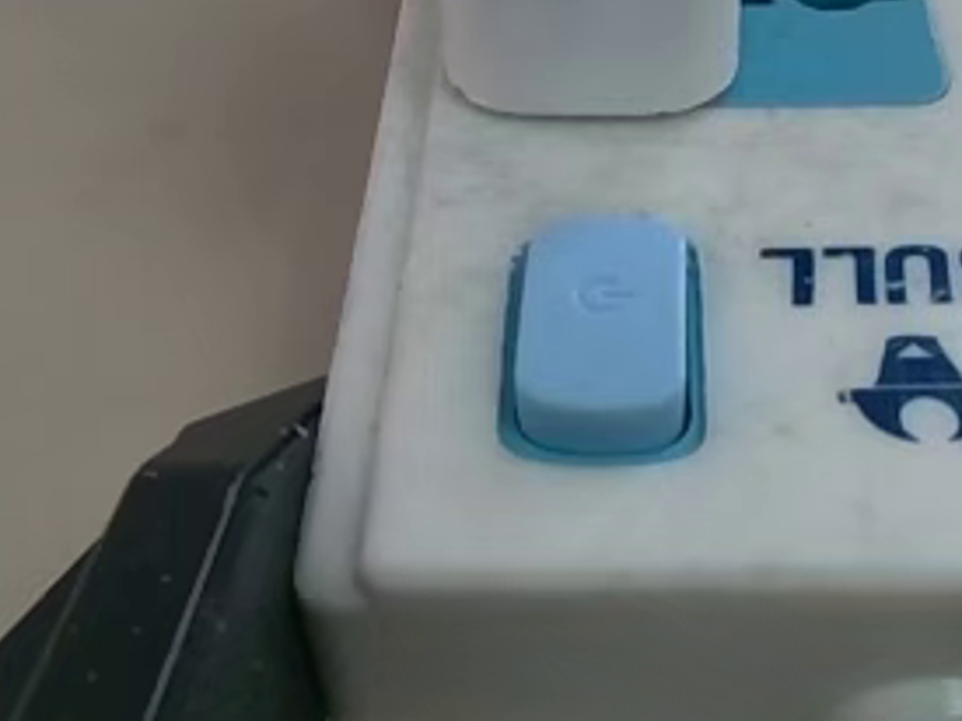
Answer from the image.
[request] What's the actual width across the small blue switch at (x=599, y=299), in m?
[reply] 0.011m
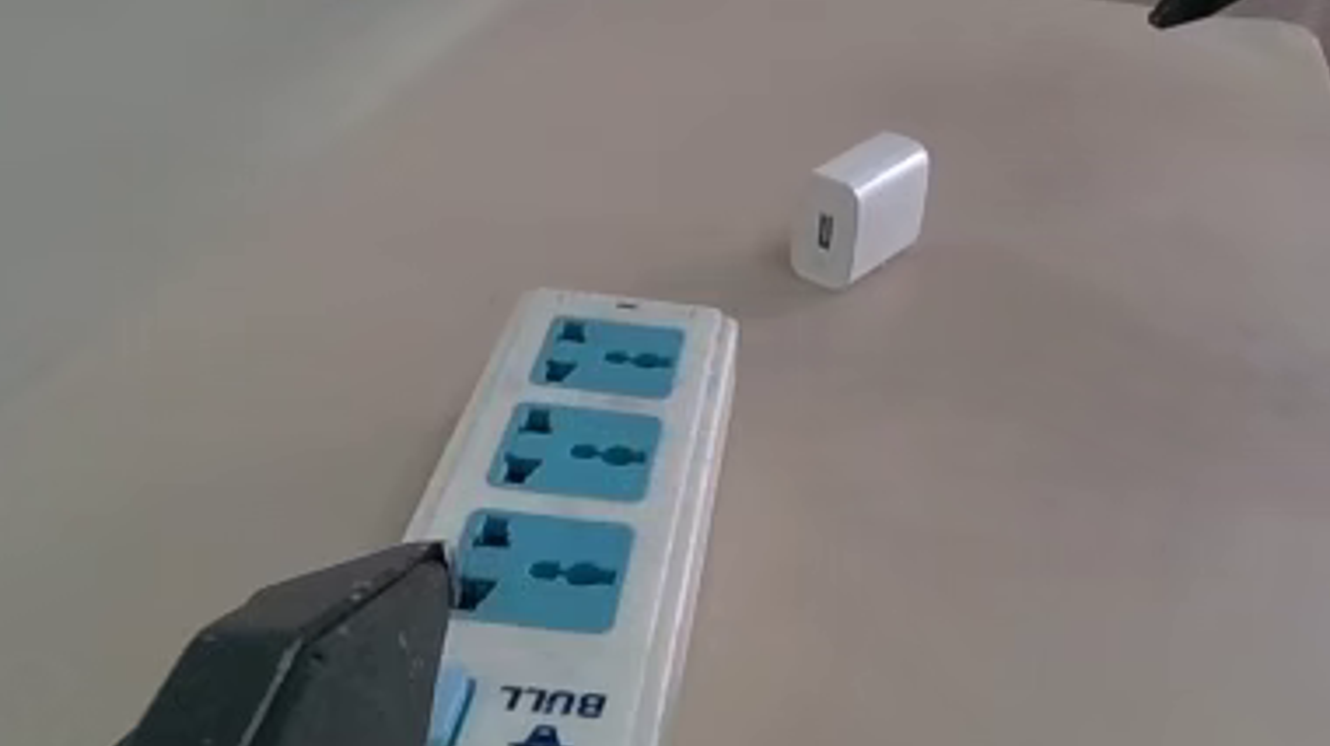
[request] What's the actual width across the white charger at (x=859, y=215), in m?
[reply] 0.052m
